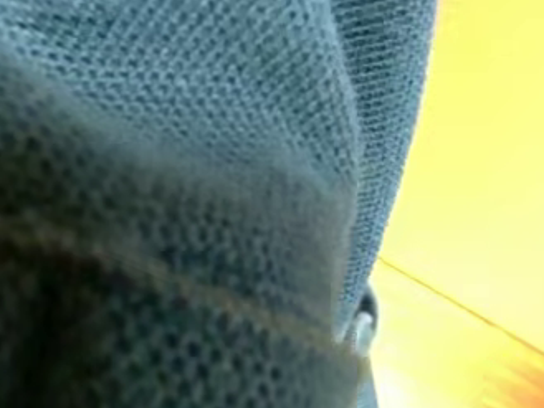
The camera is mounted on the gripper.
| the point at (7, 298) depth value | 0.058 metres |
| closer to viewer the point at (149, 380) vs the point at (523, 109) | The point at (149, 380) |
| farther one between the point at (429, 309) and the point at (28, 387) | The point at (429, 309) |
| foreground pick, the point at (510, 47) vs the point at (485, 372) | The point at (510, 47) |
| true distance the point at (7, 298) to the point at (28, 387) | 0.011 metres |
